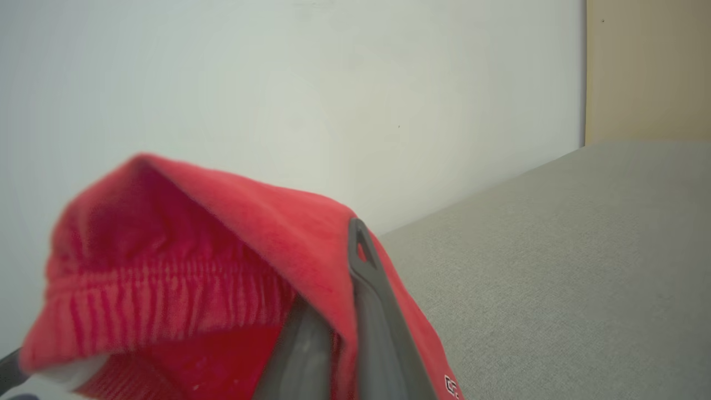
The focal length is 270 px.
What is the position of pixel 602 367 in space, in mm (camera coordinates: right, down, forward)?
(195, 133, 207)

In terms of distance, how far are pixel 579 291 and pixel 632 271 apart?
6.5 cm

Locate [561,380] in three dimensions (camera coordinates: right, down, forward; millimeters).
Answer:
(161, 142, 207)

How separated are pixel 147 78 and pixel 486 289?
60.2 centimetres

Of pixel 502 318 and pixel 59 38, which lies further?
pixel 59 38

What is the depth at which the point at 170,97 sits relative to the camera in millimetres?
469

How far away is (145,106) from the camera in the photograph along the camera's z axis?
458 mm

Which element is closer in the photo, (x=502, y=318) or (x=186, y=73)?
(x=502, y=318)

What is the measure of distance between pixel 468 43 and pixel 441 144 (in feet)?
0.85

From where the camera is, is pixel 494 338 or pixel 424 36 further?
pixel 424 36

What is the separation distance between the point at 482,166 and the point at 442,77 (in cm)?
29.6

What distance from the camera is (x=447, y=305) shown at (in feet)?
0.98

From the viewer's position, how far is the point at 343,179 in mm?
661

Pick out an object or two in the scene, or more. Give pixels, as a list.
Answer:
- clothing [195,266]

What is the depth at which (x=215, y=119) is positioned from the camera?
51.0 cm

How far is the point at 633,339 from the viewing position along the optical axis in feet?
0.71

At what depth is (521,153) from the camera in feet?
2.84

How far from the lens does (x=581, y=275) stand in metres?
0.29
